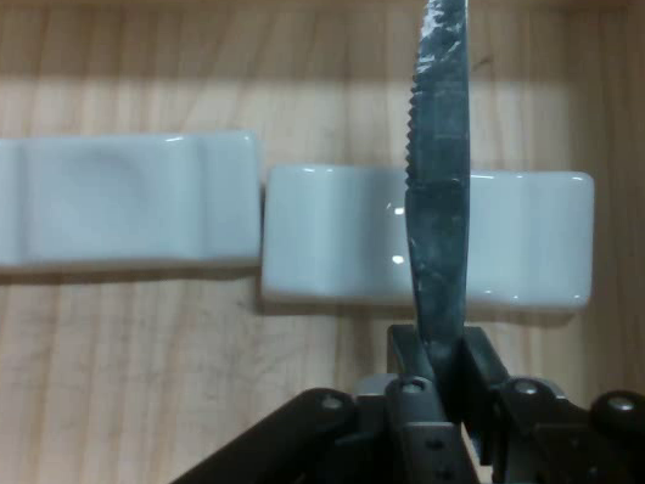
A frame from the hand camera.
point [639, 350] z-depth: 0.240 m
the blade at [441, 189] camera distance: 0.174 m
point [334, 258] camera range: 0.233 m
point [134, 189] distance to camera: 0.238 m
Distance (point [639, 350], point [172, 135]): 0.167 m
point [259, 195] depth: 0.241 m
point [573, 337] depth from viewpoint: 0.242 m
